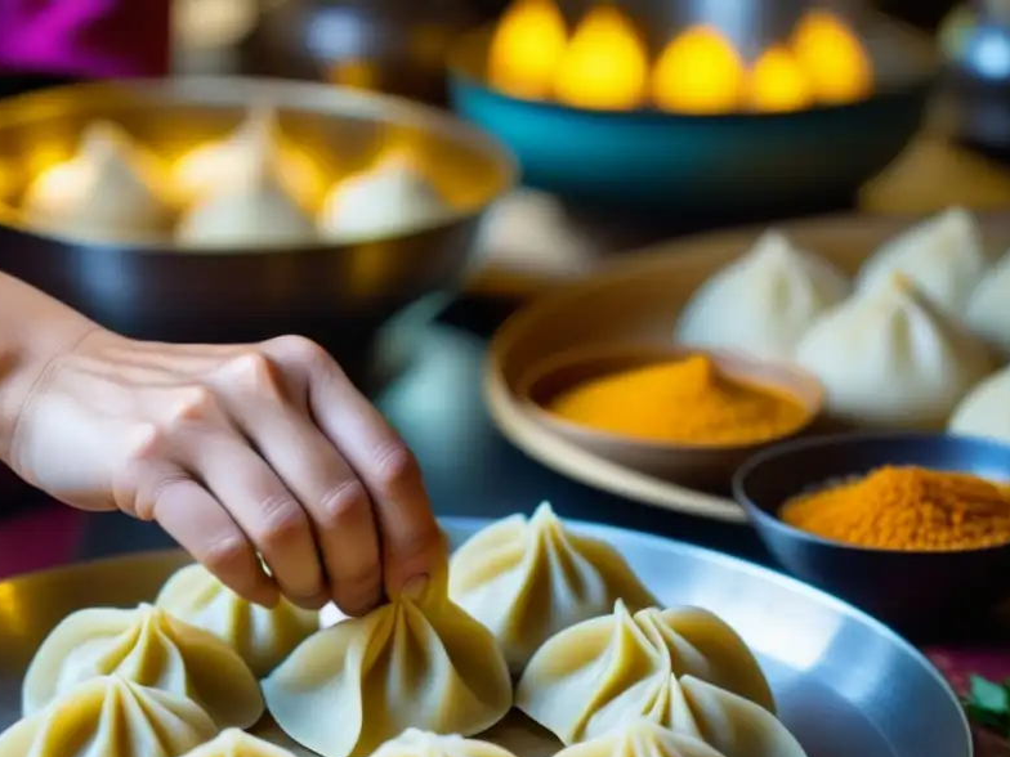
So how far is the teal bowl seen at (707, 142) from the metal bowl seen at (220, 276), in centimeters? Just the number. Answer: 34.0
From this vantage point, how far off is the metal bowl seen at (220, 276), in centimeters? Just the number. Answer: 107.5
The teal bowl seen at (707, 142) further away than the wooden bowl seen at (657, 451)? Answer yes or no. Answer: yes
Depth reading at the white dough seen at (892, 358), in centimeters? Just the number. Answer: 115.5
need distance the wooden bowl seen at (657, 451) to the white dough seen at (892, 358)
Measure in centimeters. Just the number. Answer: 13.9
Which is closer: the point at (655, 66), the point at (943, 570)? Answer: point at (943, 570)
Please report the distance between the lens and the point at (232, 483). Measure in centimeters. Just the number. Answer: 85.7
